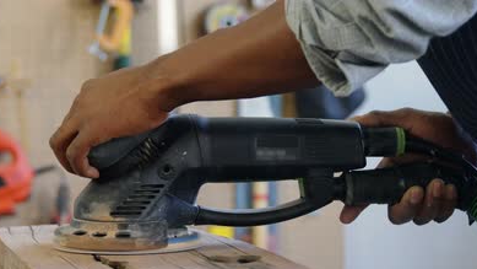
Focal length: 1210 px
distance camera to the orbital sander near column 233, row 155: 128.4 cm.
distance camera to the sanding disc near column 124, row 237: 126.2 cm.
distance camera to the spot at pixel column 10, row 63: 214.1 cm.
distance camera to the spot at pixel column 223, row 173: 129.6 cm.
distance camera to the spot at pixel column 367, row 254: 265.1 cm.
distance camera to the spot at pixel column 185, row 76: 111.2 cm.
